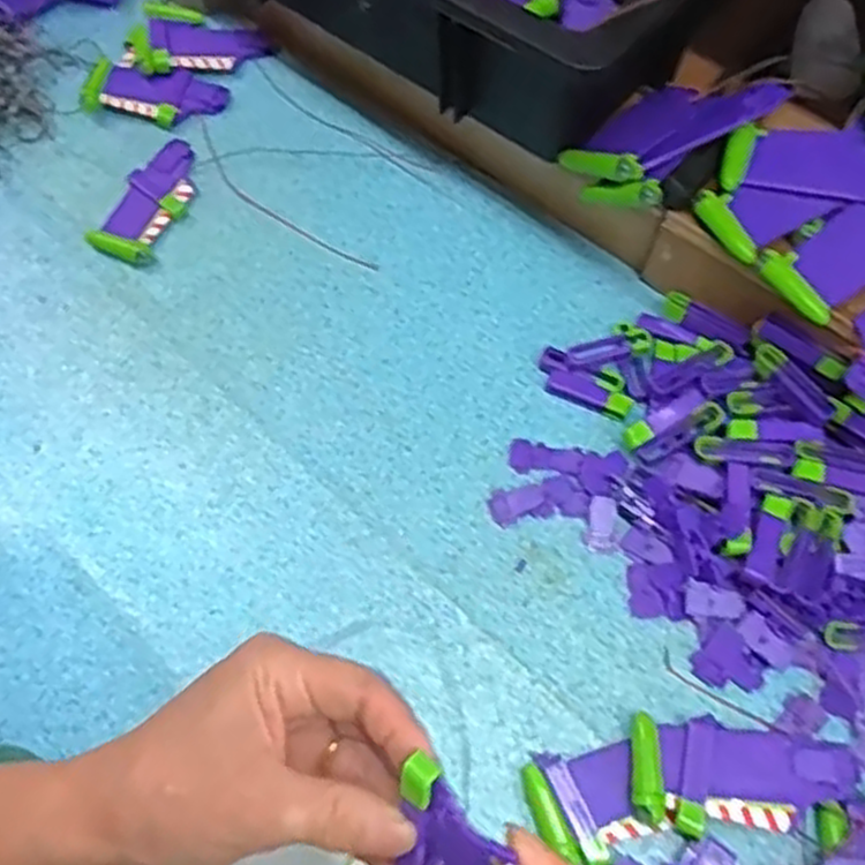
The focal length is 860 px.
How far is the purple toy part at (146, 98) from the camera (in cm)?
56.5
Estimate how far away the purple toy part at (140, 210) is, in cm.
53.1
